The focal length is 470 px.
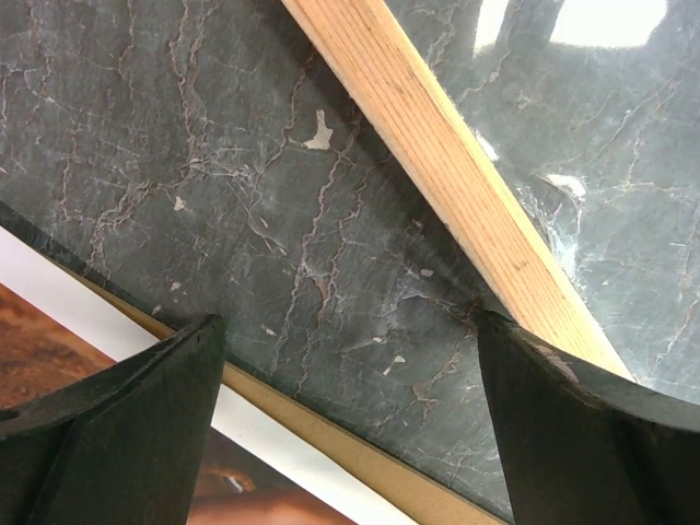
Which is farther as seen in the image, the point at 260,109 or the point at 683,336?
the point at 683,336

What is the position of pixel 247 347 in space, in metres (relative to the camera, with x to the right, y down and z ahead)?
(-0.034, 0.028, 0.155)

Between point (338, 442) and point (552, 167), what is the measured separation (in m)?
0.11

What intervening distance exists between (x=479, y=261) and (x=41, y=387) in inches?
5.74

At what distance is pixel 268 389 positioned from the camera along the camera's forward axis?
0.517 feet

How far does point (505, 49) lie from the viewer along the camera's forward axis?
0.12 m

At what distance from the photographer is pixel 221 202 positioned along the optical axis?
0.457 feet

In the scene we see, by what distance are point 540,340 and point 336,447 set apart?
0.279ft

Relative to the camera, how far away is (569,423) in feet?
0.28

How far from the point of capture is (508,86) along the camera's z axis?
0.419ft

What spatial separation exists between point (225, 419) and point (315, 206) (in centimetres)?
7.9

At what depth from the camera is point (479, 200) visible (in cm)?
12.3

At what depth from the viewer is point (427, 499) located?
17.1cm

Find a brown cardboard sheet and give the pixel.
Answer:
(322, 432)

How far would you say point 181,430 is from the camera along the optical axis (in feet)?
0.36

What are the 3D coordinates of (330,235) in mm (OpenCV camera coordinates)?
(-6, -8, 142)

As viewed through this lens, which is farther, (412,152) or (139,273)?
(139,273)

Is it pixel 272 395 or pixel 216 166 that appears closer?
pixel 216 166
